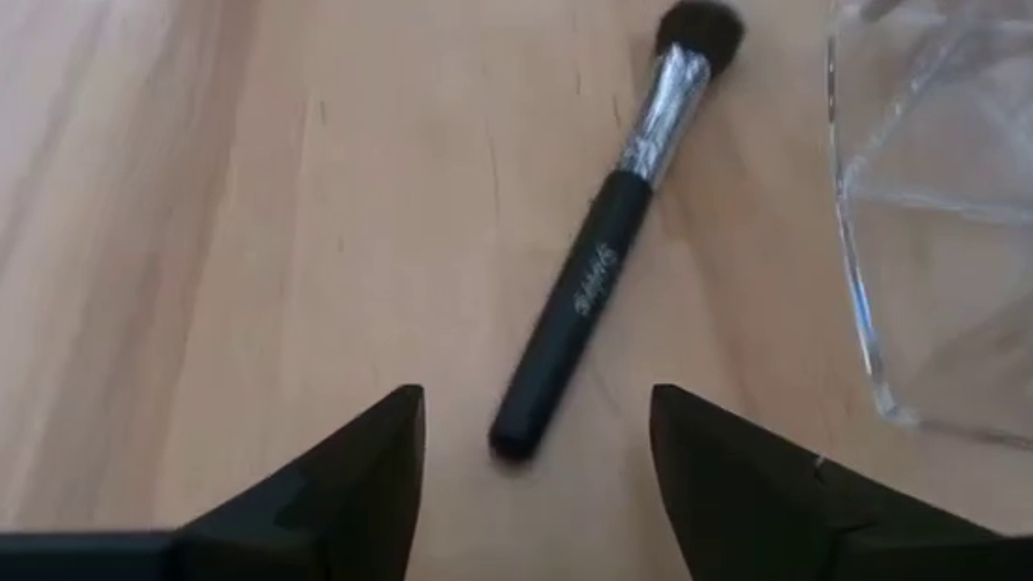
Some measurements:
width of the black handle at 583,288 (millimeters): 11
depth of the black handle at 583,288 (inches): 5
